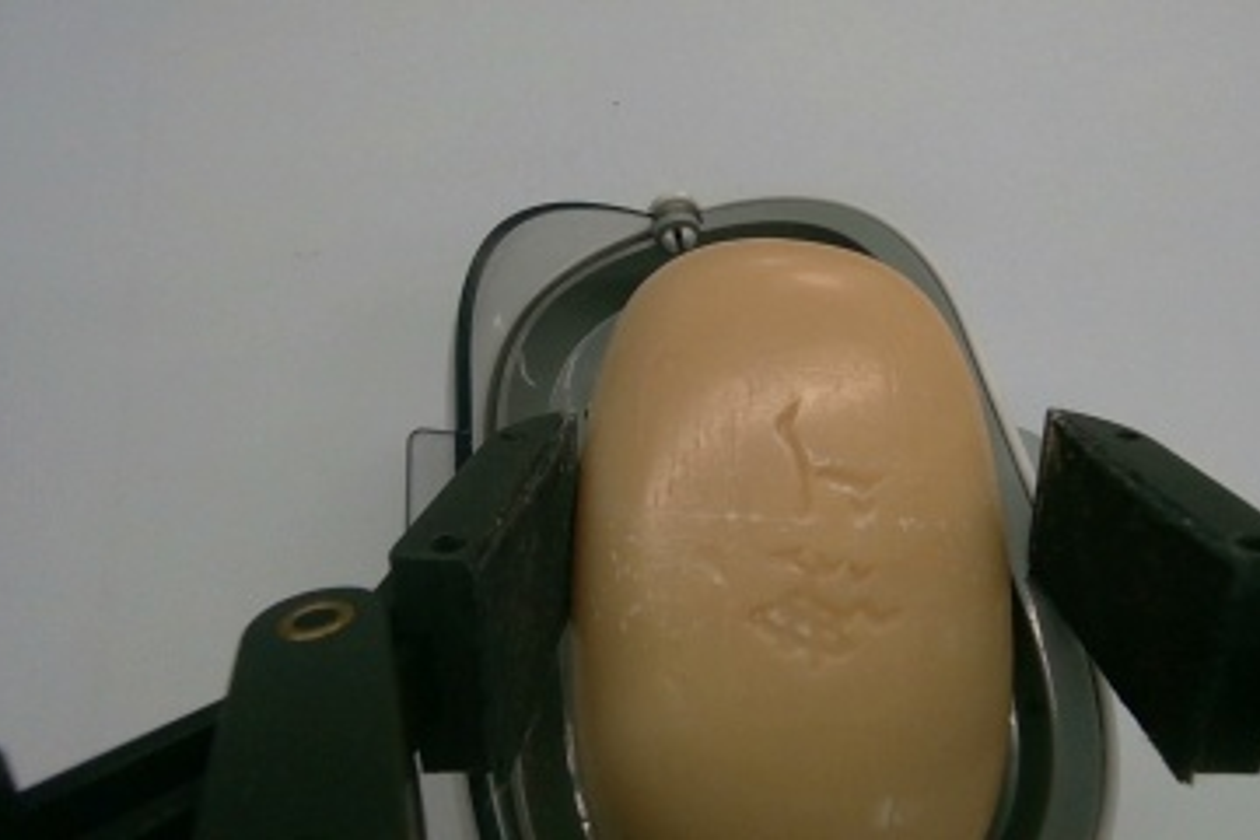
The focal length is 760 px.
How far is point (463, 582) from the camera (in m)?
0.066
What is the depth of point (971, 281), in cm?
20.4
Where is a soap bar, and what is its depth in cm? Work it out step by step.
Position in the image: (792, 579)
Endpoints: (579, 539), (1002, 539)
Size in the image = 1002 - 579 = 423 px
Physical size ≈ 4.9 cm
Distance = focal length × physical size / size in the image = 760 × 4.9 / 423 = 8.8 cm
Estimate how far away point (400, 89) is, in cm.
22.4
